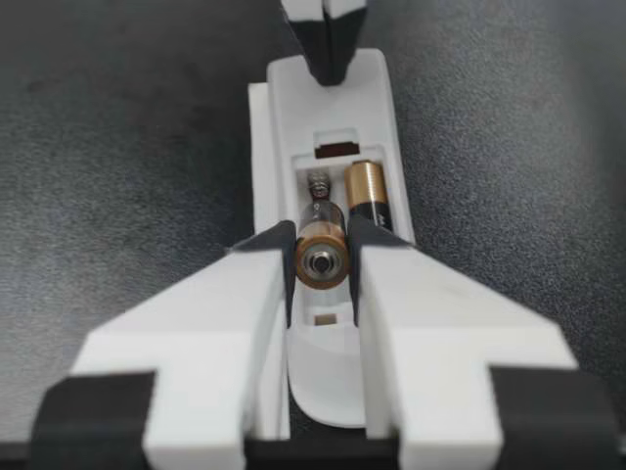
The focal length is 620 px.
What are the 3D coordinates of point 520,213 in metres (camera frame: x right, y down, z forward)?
(0.078, -0.011, 0.230)

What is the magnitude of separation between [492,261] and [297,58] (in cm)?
10.4

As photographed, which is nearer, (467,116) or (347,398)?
(347,398)

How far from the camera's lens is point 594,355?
206 millimetres

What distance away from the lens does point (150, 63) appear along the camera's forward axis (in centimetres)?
27.1

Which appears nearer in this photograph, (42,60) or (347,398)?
(347,398)

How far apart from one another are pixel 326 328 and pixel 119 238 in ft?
0.305

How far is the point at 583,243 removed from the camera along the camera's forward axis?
22.3 cm

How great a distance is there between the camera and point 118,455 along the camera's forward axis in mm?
56

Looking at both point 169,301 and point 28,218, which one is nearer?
point 169,301

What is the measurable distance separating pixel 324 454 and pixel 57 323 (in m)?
0.186

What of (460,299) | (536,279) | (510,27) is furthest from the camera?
(510,27)

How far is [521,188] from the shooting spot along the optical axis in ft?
0.769

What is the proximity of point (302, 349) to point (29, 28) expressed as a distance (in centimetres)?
20.3

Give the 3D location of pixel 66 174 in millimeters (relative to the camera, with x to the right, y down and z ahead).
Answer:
(-97, -28, 249)

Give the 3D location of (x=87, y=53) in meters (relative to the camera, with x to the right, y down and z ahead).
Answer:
(-0.098, -0.084, 0.275)

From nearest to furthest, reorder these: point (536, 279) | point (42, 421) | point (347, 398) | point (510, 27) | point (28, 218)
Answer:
point (42, 421)
point (347, 398)
point (536, 279)
point (28, 218)
point (510, 27)

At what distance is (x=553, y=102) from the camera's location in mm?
250

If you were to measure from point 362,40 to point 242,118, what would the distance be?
0.064 meters

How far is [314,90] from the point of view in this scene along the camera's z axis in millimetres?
227

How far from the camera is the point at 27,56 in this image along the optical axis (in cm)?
27.6

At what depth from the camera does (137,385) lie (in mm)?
61
